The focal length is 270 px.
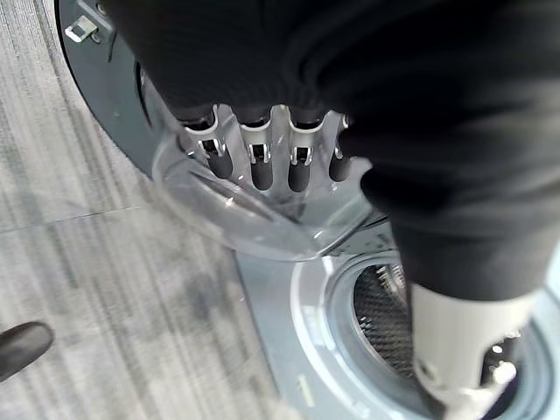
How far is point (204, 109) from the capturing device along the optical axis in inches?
4.10

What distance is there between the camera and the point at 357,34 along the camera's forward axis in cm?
5.3

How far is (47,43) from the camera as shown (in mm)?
491

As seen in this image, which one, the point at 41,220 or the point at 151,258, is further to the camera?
the point at 151,258

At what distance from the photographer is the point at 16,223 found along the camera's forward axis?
1.468 feet

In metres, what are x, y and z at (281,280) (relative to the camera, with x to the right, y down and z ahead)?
(-0.011, 0.122, 0.610)

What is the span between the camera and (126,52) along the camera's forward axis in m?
0.26

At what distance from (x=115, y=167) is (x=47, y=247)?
7.28 inches

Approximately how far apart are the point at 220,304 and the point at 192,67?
66.3 centimetres

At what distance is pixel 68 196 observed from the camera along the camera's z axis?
0.50 m

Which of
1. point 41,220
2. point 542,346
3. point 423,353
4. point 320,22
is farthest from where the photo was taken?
point 41,220

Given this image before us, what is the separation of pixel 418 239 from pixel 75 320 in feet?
2.00

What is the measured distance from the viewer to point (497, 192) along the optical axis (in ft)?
0.17

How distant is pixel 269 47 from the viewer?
64 mm

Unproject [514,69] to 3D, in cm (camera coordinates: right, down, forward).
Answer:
(3.6, -2.4, 4.3)

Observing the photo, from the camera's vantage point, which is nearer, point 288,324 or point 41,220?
point 41,220

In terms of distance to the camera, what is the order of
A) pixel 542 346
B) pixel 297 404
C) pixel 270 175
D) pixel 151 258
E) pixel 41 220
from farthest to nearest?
pixel 297 404 → pixel 151 258 → pixel 41 220 → pixel 542 346 → pixel 270 175

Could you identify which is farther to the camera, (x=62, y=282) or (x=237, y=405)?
(x=237, y=405)

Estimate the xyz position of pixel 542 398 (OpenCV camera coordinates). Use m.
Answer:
(0.323, 0.218, 0.340)

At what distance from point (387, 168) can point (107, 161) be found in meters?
0.62

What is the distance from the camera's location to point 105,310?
0.52m

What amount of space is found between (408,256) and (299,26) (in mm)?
60

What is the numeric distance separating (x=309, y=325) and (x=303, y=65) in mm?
587
